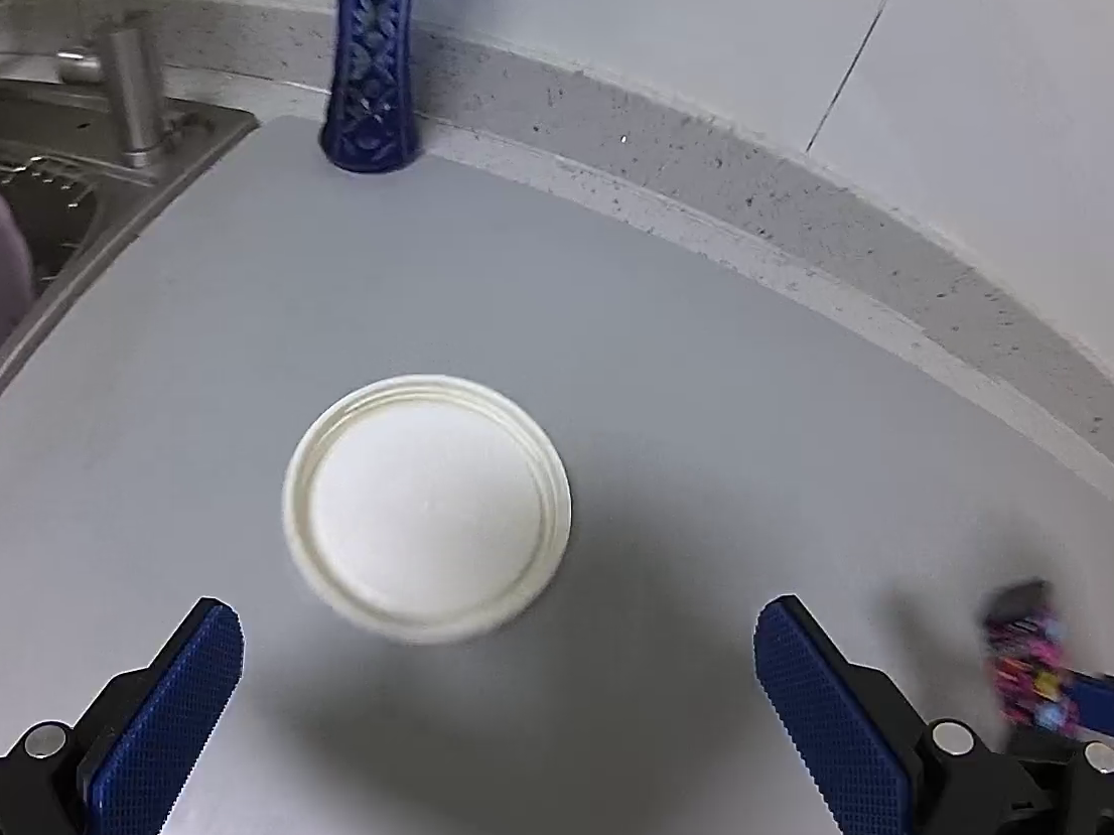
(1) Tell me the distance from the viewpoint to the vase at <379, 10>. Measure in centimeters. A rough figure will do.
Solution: The depth of the vase at <379, 10> is 23 centimeters.
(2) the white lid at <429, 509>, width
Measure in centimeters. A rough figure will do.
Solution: Edge to edge, the white lid at <429, 509> spans 10 centimeters.
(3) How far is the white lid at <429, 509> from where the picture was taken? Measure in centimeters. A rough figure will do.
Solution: The camera sees the white lid at <429, 509> at a depth of 21 centimeters.
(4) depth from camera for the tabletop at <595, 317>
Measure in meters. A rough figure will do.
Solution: The camera sees the tabletop at <595, 317> at a depth of 0.28 meters.
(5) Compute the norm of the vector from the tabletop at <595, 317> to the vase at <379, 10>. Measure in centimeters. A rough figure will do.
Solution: In the real scene, the tabletop at <595, 317> and the vase at <379, 10> are separated by 18 centimeters, point to point.
